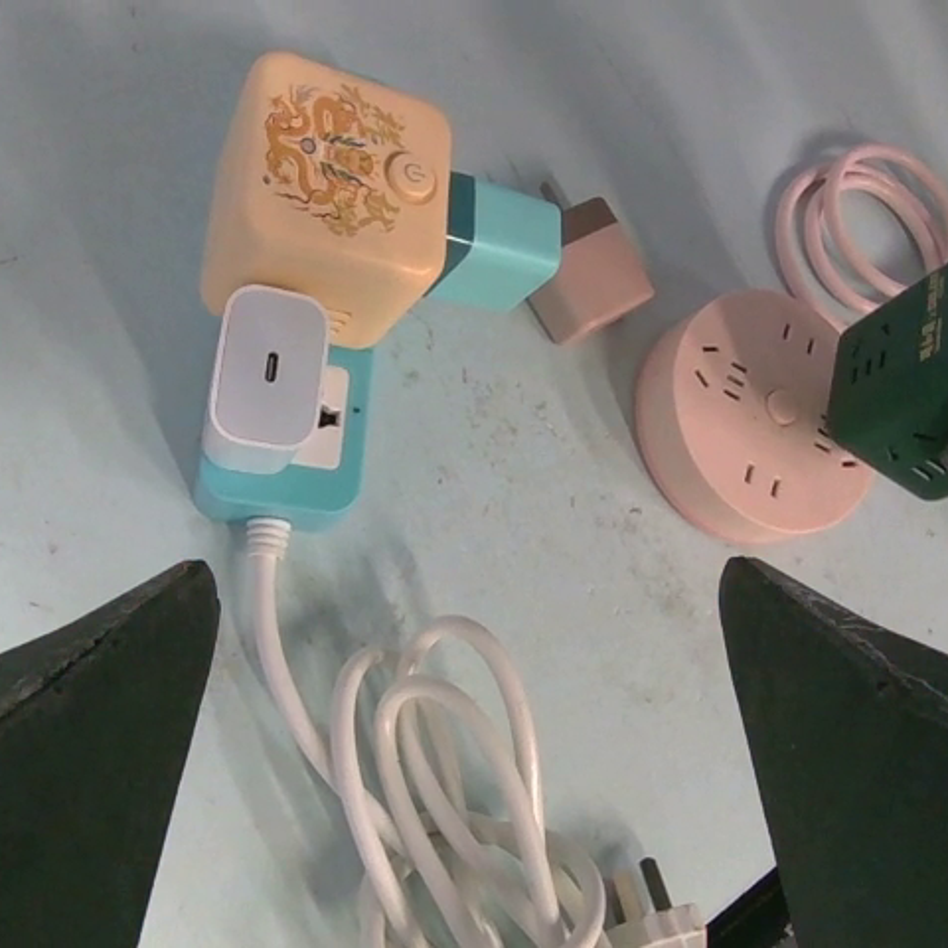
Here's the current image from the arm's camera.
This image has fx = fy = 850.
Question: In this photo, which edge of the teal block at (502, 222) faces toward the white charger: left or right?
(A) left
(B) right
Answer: A

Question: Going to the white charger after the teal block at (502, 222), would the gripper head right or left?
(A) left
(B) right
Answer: A

